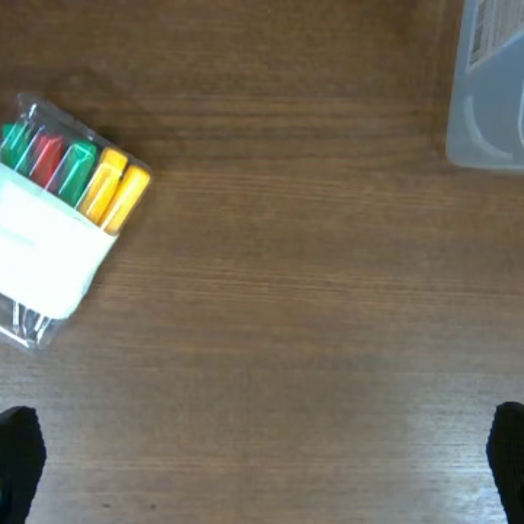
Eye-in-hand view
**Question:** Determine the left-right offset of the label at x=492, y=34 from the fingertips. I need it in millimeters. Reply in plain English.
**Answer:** The lateral move that lines the hand up with the label at x=492, y=34 is 100 mm right.

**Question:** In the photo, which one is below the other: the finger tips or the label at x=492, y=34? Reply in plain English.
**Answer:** The finger tips appear below the label at x=492, y=34 in the photo.

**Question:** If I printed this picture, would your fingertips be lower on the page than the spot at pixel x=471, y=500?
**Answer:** No.

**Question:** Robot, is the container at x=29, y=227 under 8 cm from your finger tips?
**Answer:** no

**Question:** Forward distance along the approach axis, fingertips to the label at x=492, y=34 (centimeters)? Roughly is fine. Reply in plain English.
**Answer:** Projected onto the approach axis, the distance from the fingertips to the label at x=492, y=34 comes to 16 cm.

